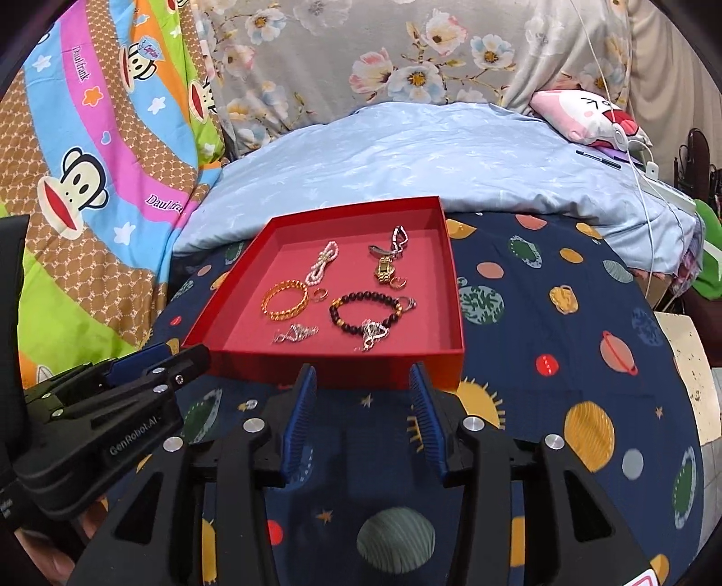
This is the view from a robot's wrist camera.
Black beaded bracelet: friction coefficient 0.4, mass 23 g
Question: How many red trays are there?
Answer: One

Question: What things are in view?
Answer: Red tray, jewelry, patterned bedding, floral curtain, cartoon monkey fabric, pillow, pens, black gripper

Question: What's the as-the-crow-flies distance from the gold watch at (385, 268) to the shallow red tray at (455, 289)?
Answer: 103 mm or so.

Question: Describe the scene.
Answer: A shallow red tray holding several pieces of jewelry sits on dark blue fabric printed with planets and suns. Behind it are light blue bedding and a floral curtain, with colorful cartoon monkey fabric on the left. Black gripper parts reach in from the bottom and left.

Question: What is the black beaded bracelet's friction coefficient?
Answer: 0.4

